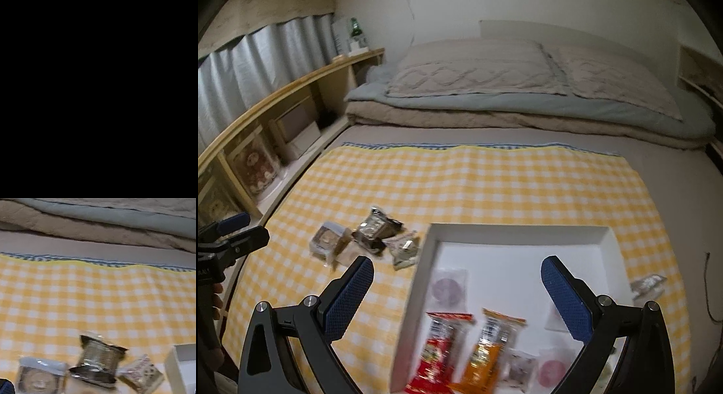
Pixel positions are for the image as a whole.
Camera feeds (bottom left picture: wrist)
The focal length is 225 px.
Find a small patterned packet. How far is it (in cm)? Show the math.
Position in the image: (141, 375)
Opposite edges: (129, 363), (153, 391)
Span in pixels = sqrt((153 - 129)^2 + (391 - 363)^2) = 37 px
Real span: about 6.3 cm
Distance = focal length * real span / span in pixels = 225 * 6.3 / 37 = 38.3 cm
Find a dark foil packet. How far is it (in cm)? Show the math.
Position in the image: (98, 361)
Opposite edges: (80, 356), (117, 368)
Span in pixels = sqrt((117 - 80)^2 + (368 - 356)^2) = 39 px
Real span: about 6.3 cm
Distance = focal length * real span / span in pixels = 225 * 6.3 / 39 = 36.3 cm
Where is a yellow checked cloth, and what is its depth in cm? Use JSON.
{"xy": [48, 299], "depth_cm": 46.5}
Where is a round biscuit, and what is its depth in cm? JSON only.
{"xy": [39, 385], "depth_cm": 30.4}
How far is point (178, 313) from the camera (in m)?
0.50
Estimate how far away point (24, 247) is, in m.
0.62
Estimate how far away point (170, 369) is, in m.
0.37
